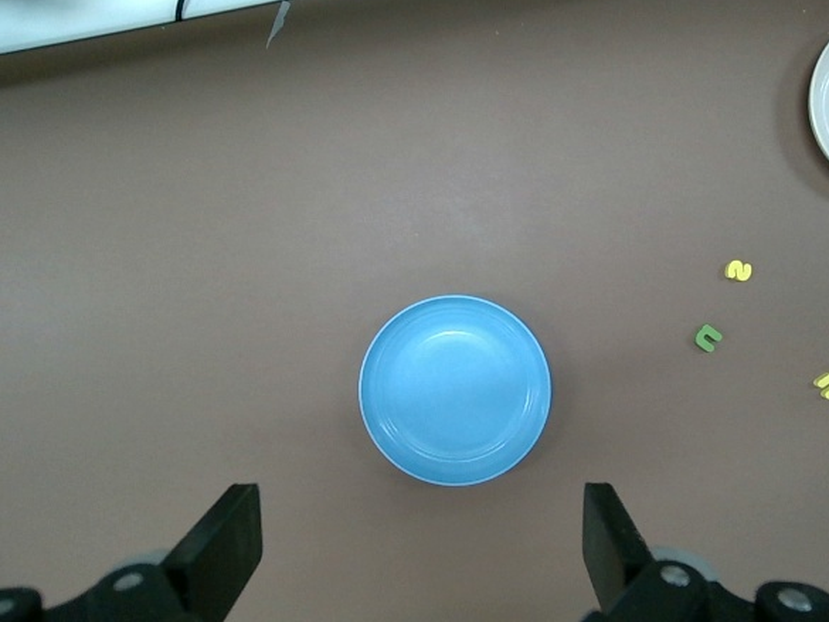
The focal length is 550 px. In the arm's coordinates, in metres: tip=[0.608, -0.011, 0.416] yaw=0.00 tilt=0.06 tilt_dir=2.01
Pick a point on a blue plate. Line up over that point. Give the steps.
Blue plate: pixel (454, 390)
Going straight down, the gripper lands at: (458, 332)
Offset right in the image ≈ -0.006 m
Offset up in the image ≈ -0.060 m
Image right, in the arm's axes = (cos(yaw), sin(yaw)) = (cos(0.00), sin(0.00)) = (1.000, 0.000)
Image up, in the arm's axes = (-sin(yaw), cos(yaw)) = (0.000, 1.000)
Move = offset right × image right + offset up × image up = -0.006 × (1.000, 0.000) + (-0.060) × (0.000, 1.000) = (-0.006, -0.060) m
Target = tip + move = (0.608, -0.011) + (-0.006, -0.060) = (0.602, -0.071) m
Length of the move = √((-0.006)² + (-0.060)²) = 0.060 m
Lined up already (within 0.02 m)? 0.060 ≥ 0.02, so no
